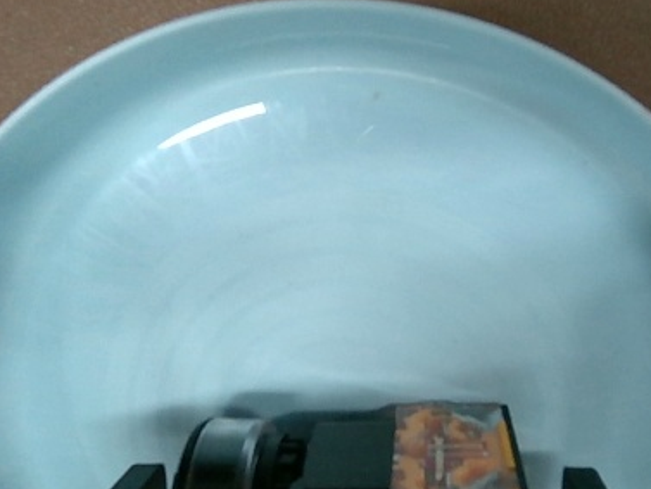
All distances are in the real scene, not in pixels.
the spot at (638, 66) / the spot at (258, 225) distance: 3 in.
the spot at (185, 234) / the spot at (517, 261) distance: 3 in.
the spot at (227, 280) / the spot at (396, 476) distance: 2 in.
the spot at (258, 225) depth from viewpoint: 6 in.
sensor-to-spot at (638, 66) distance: 5 in.
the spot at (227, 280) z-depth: 6 in.
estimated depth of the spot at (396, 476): 5 in.
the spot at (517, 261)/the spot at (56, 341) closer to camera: The spot at (517, 261).
